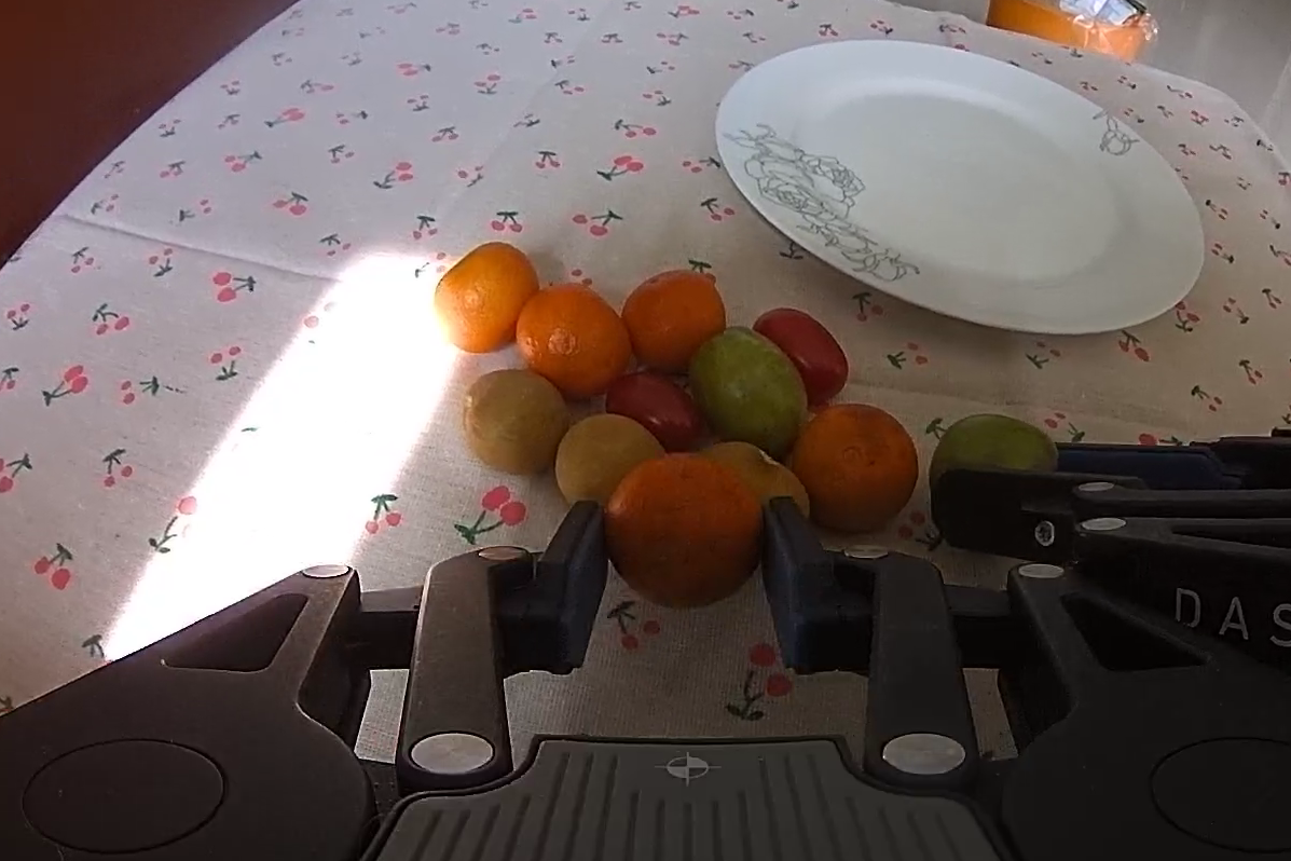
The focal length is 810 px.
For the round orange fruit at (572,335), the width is 3 centimetres.
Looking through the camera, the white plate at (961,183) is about 31 centimetres away.
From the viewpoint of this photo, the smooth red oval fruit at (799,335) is 22 centimetres away.
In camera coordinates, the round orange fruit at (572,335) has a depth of 21 centimetres.
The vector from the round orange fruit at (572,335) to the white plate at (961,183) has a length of 18 centimetres.
